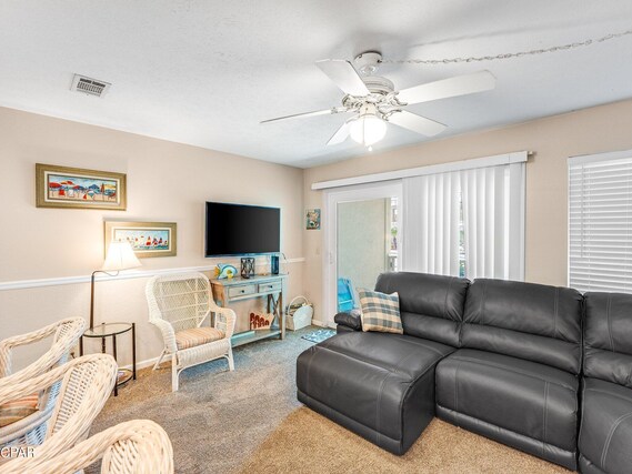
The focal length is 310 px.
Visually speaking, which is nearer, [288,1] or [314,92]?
[288,1]

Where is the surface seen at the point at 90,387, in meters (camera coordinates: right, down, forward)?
(-0.71, 0.48, 0.97)

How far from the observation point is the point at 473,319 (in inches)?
105

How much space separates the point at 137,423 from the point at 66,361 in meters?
1.03

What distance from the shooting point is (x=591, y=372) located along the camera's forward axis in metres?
2.10

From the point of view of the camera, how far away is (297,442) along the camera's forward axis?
6.84ft

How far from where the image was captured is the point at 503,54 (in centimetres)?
182

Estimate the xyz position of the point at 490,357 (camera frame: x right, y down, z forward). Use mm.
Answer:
(1282, 890, 2308)

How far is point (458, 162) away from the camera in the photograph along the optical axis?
10.7 feet

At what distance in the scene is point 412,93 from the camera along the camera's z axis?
5.47 feet

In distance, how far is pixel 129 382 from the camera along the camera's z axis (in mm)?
2891

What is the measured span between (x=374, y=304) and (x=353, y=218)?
1.72 meters

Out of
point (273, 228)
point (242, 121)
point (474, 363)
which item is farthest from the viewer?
point (273, 228)

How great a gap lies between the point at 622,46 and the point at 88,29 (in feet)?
9.31

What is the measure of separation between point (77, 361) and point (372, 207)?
3.56 meters

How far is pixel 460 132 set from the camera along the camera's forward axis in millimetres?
3251

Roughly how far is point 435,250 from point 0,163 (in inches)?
159

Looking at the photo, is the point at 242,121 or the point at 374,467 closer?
the point at 374,467

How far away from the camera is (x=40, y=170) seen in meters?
2.60

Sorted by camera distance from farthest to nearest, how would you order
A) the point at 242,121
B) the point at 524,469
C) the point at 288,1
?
1. the point at 242,121
2. the point at 524,469
3. the point at 288,1

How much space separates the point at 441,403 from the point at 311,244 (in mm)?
2927

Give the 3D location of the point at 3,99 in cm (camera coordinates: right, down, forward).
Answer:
(-237, -104, 232)
